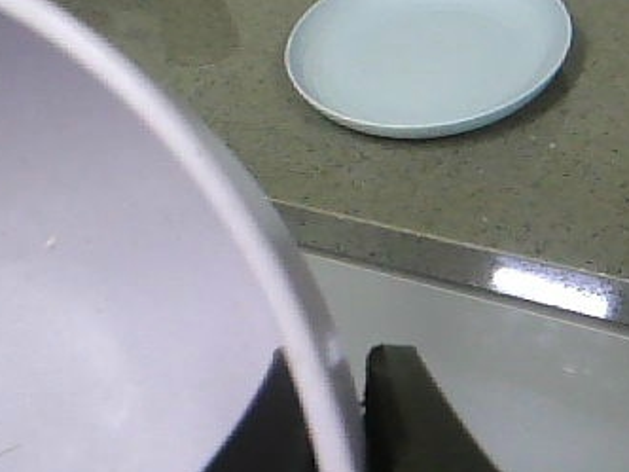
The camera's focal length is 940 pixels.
the spot at 194,353 distance from the plate at 427,48	64.1 cm.
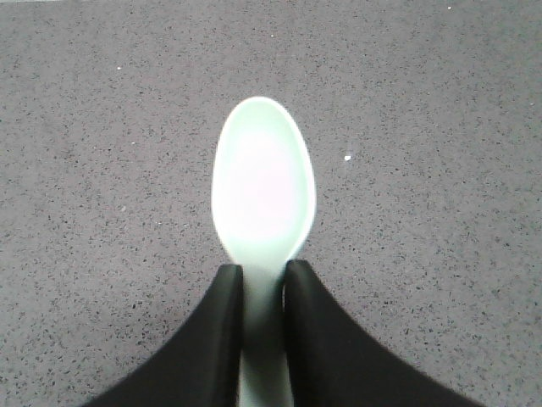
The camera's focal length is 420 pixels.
the pale mint-green spoon at 262,191 distance from the spot at 409,162	32.1 cm.
